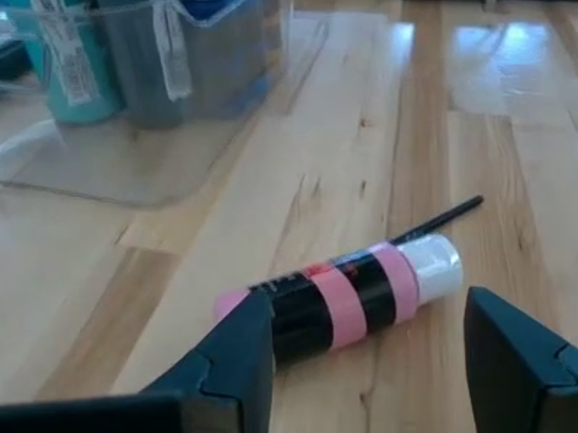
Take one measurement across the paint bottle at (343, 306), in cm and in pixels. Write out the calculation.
Actual span ≈ 3.3 cm
Endpoints: (329, 261), (355, 341)
Apparent span = √((355 − 329)² + (341 − 261)²) = 84 px
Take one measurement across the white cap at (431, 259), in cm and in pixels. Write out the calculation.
Actual span ≈ 2.6 cm
Endpoints: (423, 237), (444, 294)
Apparent span = √((444 − 423)² + (294 − 237)²) = 61 px
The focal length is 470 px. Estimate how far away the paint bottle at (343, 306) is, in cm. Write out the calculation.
Distance from the camera = focal length × actual span / apparent span = 470 × 3.3 / 84 = 18.5 cm
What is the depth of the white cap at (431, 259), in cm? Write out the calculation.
Distance from the camera = focal length × actual span / apparent span = 470 × 2.6 / 61 = 20.0 cm
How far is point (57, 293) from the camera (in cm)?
21.9
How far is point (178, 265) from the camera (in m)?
0.23
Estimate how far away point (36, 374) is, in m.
0.19
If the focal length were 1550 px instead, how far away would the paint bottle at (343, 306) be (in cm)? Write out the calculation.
Distance from the camera = focal length × actual span / apparent span = 1550 × 3.3 / 84 = 60.9 cm
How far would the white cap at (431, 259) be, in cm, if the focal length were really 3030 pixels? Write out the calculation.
Distance from the camera = focal length × actual span / apparent span = 3030 × 2.6 / 61 = 129.1 cm
